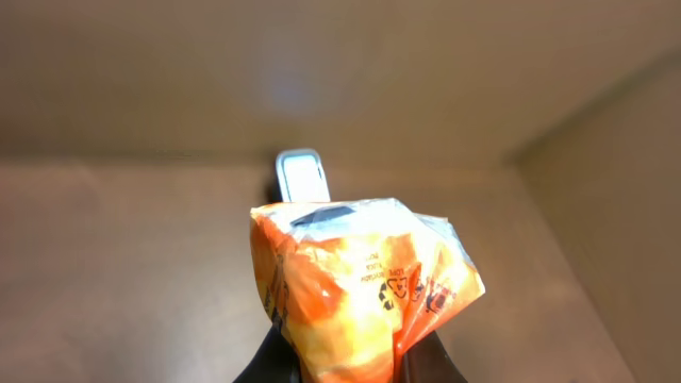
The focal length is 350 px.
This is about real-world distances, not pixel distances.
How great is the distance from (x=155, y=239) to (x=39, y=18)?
0.307m

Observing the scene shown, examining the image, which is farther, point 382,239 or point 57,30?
point 57,30

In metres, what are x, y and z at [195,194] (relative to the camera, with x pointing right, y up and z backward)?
(-0.250, -0.003, -0.587)

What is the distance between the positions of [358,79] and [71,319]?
1.706ft

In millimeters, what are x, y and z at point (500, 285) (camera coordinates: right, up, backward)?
(373, -220, -810)

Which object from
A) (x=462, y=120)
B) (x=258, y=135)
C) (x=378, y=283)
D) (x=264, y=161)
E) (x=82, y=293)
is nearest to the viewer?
(x=378, y=283)

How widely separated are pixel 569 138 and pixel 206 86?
36.95 inches

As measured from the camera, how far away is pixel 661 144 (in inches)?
30.75

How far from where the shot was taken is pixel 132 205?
53.2cm

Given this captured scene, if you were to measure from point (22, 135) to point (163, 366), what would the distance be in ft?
1.208

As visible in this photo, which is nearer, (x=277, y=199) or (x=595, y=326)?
(x=277, y=199)

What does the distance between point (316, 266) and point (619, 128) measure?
1055 millimetres

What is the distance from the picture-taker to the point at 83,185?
516mm

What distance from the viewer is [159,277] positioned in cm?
50.1

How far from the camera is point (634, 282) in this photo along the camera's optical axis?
849 mm

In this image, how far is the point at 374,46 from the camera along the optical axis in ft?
1.655

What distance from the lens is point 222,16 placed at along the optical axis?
39.7 cm

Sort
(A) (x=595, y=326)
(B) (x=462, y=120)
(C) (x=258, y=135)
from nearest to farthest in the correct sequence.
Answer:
(C) (x=258, y=135), (B) (x=462, y=120), (A) (x=595, y=326)

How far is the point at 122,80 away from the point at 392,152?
55.3cm

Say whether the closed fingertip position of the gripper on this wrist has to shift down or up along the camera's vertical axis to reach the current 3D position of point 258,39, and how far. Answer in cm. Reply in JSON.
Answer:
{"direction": "up", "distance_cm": 22.8}

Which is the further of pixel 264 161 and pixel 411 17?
pixel 264 161

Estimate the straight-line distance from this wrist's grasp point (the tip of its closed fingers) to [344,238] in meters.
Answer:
0.036

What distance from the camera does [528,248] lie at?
0.928m

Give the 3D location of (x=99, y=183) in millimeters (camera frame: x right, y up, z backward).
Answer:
(-374, 14, -527)

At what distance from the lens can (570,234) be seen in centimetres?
96.3

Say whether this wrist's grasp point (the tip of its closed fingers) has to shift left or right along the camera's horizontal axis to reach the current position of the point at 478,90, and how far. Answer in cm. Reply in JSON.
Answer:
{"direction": "right", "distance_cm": 27.3}

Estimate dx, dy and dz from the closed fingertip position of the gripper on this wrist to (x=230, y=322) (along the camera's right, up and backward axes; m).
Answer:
(-0.166, -0.161, -0.419)
